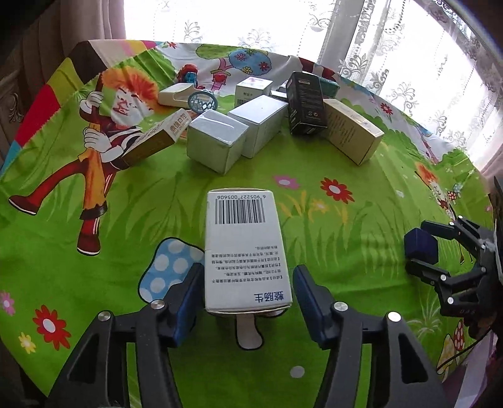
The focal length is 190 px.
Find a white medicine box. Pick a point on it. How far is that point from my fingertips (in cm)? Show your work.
Where the fingertips would meet: at (249, 265), depth ≈ 13.1 cm
White medicine box: at (244, 248), depth ≈ 9.4 cm
Forward = object depth − fingertip depth = 9.4 − 13.1 = -3.7 cm
Right of the fingertips ≈ -0.2 cm
Down from the fingertips ≈ -1.8 cm
Distance = √(forward² + right² + down²) = √((-3.7)² + (-0.2)² + (-1.8)²) = 4.1 cm
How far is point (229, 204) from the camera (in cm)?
10.6
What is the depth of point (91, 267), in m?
0.105
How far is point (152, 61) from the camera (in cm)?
21.0
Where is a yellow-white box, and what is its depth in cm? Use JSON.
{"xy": [352, 131], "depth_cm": 19.5}
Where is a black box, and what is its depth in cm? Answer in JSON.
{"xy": [305, 104], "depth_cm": 19.4}
